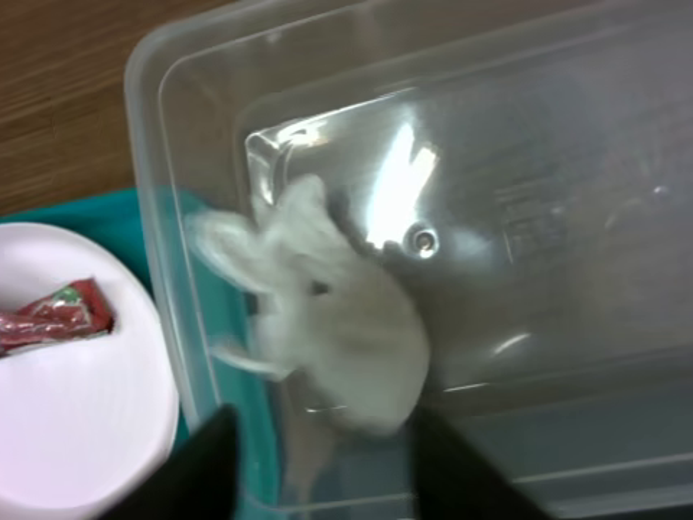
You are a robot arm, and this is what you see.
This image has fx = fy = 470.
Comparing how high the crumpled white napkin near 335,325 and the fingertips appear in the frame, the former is higher.
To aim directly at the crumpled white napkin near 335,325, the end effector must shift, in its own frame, down.
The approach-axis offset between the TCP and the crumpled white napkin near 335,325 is 12.3 centimetres.
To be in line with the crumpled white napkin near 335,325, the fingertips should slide 0.5 centimetres to the right.
